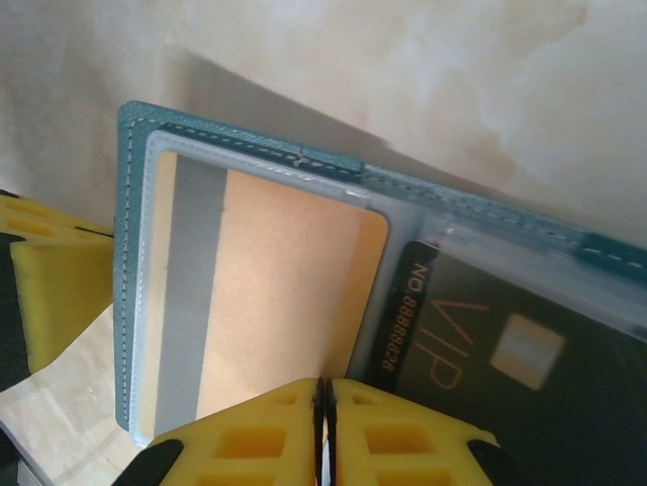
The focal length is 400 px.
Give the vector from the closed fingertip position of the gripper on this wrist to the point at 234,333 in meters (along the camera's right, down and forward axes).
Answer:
(-0.022, -0.015, 0.001)

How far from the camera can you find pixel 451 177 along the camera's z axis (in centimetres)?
8.0

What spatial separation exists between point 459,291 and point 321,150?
1.52 inches

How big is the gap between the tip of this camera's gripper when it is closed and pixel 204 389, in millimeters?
33

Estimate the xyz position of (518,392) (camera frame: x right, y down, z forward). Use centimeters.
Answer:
(3.4, 2.5, 6.9)

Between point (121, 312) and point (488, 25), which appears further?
point (121, 312)

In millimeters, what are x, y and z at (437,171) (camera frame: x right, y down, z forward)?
(23, -15, 81)

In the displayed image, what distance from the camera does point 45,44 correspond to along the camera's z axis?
13.4 centimetres

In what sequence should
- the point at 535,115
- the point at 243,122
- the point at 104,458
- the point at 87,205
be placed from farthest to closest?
the point at 104,458 > the point at 87,205 > the point at 243,122 > the point at 535,115

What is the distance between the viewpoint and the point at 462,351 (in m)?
0.072

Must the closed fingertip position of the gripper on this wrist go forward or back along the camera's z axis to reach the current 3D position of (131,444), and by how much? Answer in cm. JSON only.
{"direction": "forward", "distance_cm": 7.1}

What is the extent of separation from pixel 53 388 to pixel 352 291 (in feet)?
0.601

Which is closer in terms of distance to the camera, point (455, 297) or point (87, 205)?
point (455, 297)

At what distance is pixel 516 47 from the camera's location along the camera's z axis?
0.227ft

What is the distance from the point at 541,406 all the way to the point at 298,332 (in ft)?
0.159

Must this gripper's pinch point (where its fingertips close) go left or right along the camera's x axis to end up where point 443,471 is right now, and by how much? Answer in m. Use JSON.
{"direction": "right", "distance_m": 0.017}

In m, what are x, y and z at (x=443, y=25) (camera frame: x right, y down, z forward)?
(0.022, -0.042, 0.074)

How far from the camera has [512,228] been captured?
0.226ft

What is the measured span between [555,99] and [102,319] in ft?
0.531

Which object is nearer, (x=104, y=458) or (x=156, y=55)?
(x=156, y=55)

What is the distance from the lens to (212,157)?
8.4 cm

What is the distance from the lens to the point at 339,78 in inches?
3.40

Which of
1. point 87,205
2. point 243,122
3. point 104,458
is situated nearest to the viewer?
point 243,122

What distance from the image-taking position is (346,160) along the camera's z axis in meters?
0.080

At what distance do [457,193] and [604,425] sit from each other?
0.149ft

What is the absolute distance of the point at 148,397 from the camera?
0.113 meters

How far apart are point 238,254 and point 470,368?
0.173ft
